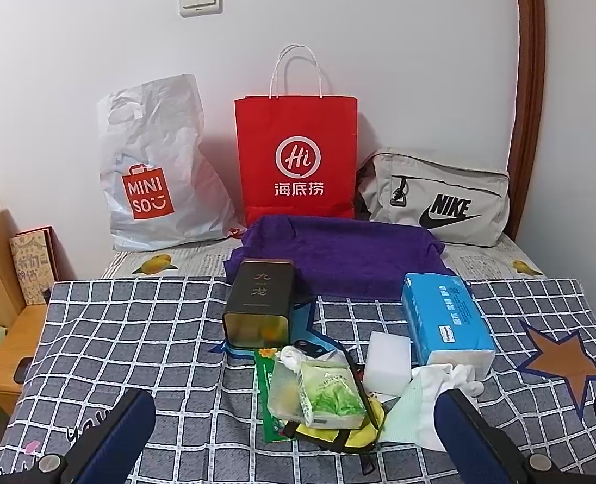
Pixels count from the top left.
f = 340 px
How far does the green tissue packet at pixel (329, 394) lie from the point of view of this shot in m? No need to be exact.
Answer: About 0.29m.
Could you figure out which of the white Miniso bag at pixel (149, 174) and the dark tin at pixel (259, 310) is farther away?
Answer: Looks like the white Miniso bag.
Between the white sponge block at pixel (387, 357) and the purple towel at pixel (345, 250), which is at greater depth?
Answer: The purple towel, by depth.
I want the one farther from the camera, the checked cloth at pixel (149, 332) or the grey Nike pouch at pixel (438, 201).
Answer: The grey Nike pouch, I'd say.
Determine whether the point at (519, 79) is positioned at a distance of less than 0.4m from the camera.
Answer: No.
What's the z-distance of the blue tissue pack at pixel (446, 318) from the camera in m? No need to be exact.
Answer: 0.37m or so.
